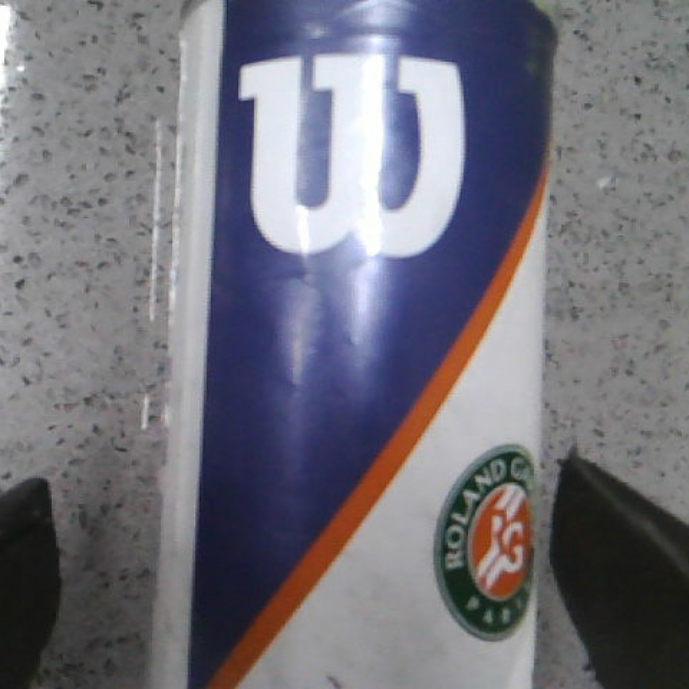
What's the left-right separation from the fingertips to the tennis can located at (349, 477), in cm? right 0.5
